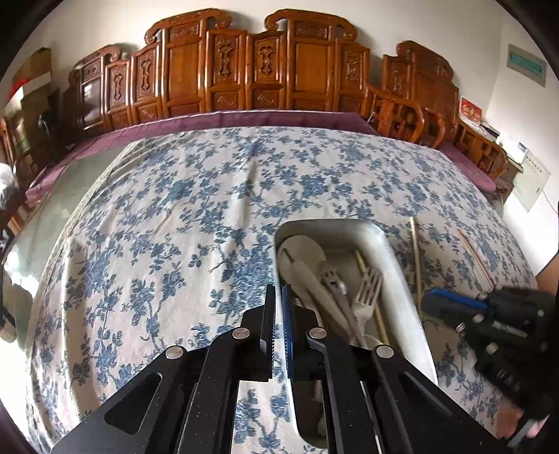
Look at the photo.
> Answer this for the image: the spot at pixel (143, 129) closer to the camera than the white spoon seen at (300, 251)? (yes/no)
no
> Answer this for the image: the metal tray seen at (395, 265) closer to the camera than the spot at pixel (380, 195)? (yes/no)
yes
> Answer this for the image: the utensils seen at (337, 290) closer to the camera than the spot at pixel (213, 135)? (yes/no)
yes
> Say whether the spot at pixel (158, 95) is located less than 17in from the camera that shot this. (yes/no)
no
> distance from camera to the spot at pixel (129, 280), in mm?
218mm
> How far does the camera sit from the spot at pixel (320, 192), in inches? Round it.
14in
